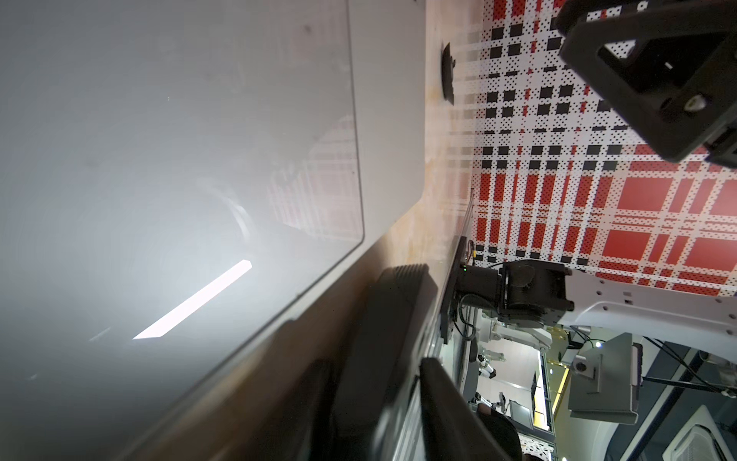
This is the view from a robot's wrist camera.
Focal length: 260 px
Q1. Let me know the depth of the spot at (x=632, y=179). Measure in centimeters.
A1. ~53.0 centimeters.

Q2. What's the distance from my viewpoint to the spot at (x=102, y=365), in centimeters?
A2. ~3.4 centimeters.

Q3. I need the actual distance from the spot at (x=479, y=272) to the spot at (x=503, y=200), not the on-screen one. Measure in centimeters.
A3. ~32.3 centimeters.

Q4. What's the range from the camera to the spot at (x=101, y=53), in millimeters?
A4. ~31 millimeters.

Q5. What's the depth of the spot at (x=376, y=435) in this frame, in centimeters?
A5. ~6.8 centimeters.

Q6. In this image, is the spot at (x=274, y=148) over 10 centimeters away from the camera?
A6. No.

